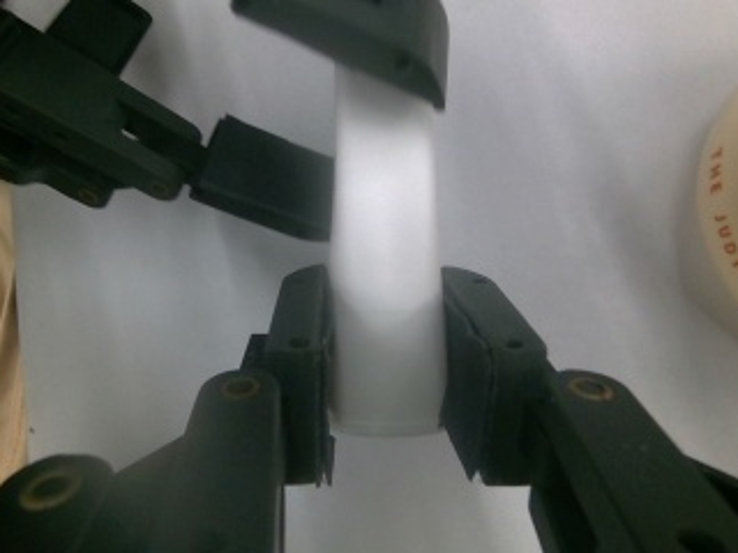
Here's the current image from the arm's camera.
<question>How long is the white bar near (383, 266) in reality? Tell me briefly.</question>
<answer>About 6 centimeters.</answer>
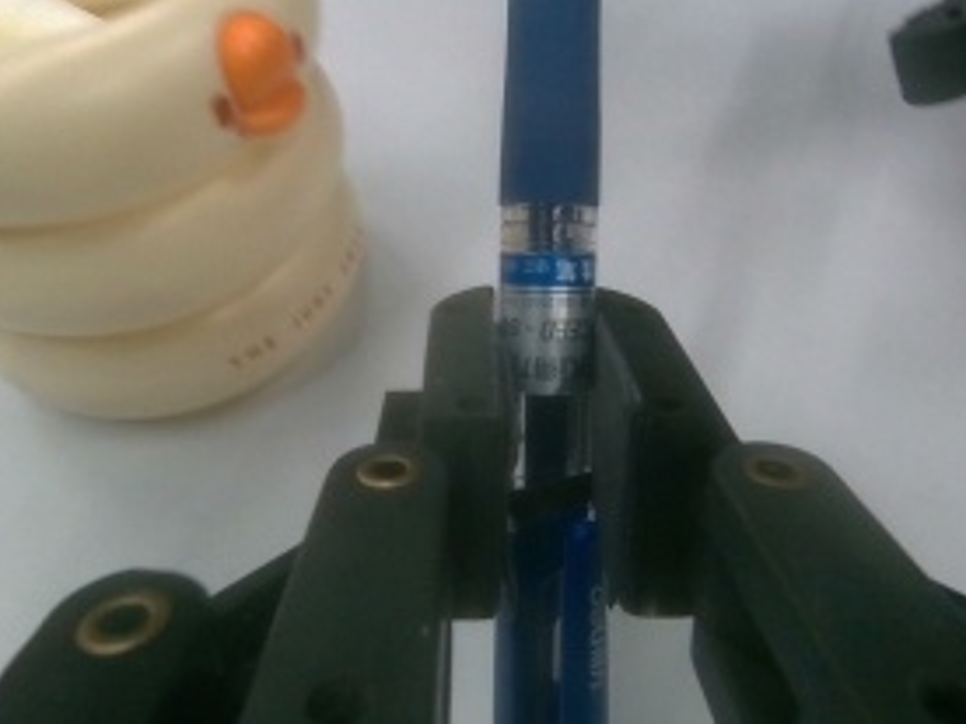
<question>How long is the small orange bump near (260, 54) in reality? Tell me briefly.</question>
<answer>About 2 centimeters.</answer>
